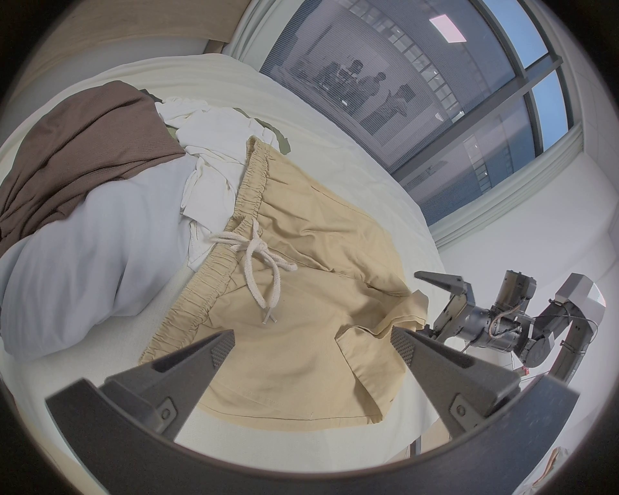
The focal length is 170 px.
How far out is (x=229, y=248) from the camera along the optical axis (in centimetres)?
16.6

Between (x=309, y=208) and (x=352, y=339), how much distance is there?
0.209m

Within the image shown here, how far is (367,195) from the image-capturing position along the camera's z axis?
51.0 cm

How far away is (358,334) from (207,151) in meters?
0.342

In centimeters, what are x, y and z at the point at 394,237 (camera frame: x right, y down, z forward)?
(27.2, -3.0, 49.6)

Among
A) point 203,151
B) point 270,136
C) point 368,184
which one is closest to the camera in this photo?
point 203,151

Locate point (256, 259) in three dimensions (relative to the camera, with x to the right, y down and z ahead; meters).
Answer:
(-0.060, 0.014, 0.185)

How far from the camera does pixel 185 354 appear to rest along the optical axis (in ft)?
0.173

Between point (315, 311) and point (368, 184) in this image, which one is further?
point (368, 184)

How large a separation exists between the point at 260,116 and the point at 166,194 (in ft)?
1.178

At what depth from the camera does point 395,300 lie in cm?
30.3

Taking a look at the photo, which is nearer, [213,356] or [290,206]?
[213,356]

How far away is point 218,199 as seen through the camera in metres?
0.174

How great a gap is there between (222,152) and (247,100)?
13.83 inches

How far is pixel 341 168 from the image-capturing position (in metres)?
0.490

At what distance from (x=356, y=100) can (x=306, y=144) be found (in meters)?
0.824

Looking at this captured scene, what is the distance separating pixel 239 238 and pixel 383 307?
0.904ft

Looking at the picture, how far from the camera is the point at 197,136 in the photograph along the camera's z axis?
0.586 feet

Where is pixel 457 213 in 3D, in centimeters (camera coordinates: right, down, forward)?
(118.9, -27.1, 103.3)

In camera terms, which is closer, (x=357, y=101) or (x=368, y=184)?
(x=368, y=184)

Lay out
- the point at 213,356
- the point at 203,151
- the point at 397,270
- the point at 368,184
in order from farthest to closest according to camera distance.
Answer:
1. the point at 368,184
2. the point at 397,270
3. the point at 203,151
4. the point at 213,356

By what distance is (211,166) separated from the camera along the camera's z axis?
0.178 meters

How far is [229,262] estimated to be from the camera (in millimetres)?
158
